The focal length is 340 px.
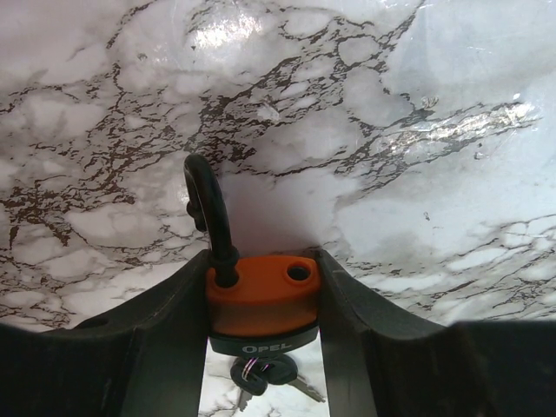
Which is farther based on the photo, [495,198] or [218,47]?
[495,198]

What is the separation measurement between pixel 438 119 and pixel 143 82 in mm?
103

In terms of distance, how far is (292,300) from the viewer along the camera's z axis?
4.75 inches

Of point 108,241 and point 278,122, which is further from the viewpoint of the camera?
point 108,241

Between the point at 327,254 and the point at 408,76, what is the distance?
0.07 meters

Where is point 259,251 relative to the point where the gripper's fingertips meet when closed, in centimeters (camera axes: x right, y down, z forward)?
(-0.3, -0.2, 0.2)

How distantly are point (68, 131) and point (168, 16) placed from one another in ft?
0.19

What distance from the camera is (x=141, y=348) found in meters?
0.07

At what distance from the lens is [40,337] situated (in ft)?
0.14

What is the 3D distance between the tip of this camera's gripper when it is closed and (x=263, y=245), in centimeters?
0.5

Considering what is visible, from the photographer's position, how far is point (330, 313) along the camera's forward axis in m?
0.10

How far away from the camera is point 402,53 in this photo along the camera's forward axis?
0.11 metres

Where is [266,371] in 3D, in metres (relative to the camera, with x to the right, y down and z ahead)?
(-0.008, 0.085, 0.181)

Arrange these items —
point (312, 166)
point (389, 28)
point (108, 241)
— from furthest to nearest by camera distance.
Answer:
point (108, 241) > point (312, 166) > point (389, 28)

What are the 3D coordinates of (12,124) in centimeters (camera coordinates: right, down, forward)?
(-10.0, -3.3, 12.6)

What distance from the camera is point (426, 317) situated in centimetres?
16.9

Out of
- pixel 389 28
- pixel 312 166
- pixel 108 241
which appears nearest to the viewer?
pixel 389 28

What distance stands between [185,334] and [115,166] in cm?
7.5

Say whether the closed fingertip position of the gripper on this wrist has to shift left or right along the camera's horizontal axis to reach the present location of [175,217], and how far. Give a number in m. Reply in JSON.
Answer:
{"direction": "left", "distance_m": 0.038}

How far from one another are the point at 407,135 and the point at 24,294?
0.20 m

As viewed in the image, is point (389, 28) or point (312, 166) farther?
point (312, 166)

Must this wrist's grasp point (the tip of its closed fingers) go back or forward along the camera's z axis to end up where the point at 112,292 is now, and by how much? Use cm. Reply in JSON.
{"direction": "forward", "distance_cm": 1.9}

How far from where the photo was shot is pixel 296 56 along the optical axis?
0.362ft

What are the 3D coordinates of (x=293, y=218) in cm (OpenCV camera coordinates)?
(0.5, 0.2, 14.2)

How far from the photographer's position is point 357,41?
0.11 meters

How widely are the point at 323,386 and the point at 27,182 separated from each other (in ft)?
0.60

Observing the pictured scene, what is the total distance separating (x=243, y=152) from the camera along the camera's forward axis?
0.419 feet
